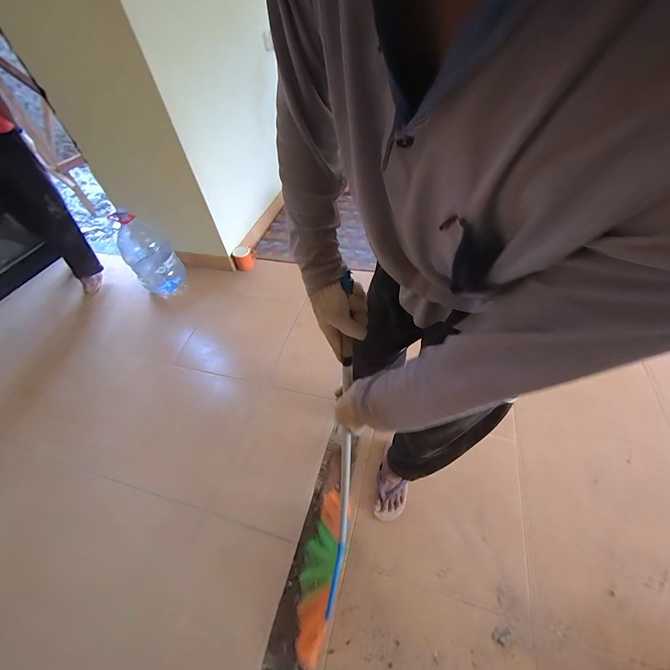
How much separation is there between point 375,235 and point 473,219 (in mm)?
156

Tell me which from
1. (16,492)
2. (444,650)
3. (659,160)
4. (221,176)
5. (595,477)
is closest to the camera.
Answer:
(659,160)

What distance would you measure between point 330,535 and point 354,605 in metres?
0.176

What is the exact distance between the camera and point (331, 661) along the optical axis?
76.7 cm

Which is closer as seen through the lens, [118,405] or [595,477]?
[595,477]

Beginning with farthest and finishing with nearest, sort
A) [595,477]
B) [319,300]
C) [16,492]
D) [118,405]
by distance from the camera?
1. [118,405]
2. [16,492]
3. [595,477]
4. [319,300]

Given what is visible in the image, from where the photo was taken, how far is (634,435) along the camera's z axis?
1.028 meters

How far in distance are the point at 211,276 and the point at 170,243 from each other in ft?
0.875

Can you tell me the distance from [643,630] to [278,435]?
112.9cm

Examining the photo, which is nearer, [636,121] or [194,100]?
[636,121]

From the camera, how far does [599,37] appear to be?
10.9 centimetres

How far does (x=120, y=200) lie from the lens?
1427 millimetres

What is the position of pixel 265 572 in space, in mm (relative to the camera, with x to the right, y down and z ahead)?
(-213, 726, 924)

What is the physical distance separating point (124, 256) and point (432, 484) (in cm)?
180.4

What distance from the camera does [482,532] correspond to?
3.040 feet

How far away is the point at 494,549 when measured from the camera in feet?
2.938

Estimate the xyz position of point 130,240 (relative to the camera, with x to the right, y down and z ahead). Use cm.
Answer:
(-110.3, -50.7, 162.8)

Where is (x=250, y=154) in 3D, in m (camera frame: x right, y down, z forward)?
(-0.514, -1.096, 1.833)

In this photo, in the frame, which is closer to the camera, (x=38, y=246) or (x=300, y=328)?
(x=300, y=328)

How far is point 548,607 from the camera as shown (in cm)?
80.2

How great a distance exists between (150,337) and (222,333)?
15.17 inches

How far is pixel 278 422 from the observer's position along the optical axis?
1181 mm

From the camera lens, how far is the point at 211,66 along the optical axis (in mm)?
1471
